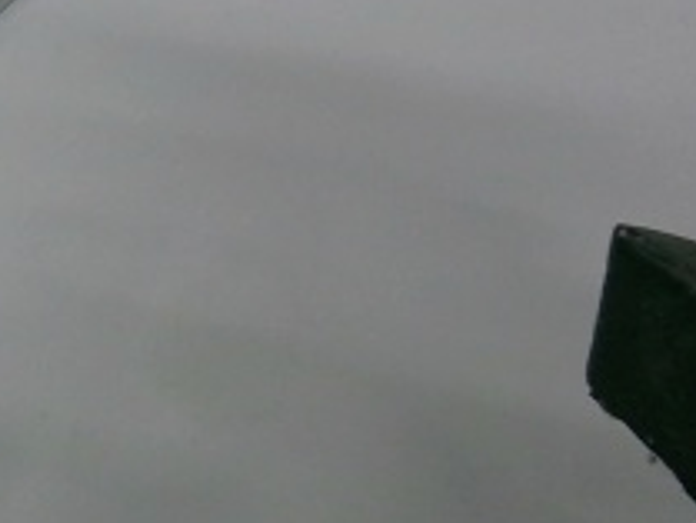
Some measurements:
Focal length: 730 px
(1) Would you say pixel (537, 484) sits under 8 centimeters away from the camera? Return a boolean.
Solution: False
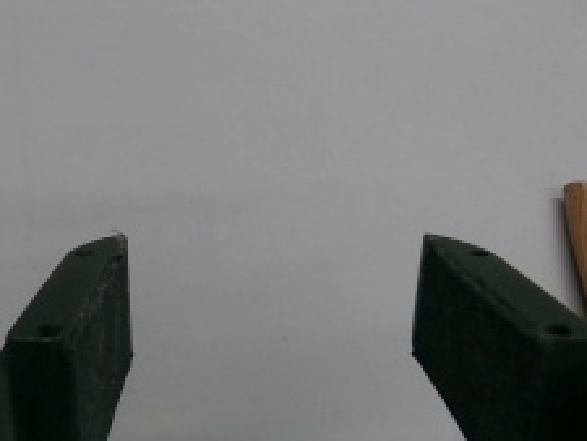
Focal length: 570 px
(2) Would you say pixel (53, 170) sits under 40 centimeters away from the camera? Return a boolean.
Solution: True
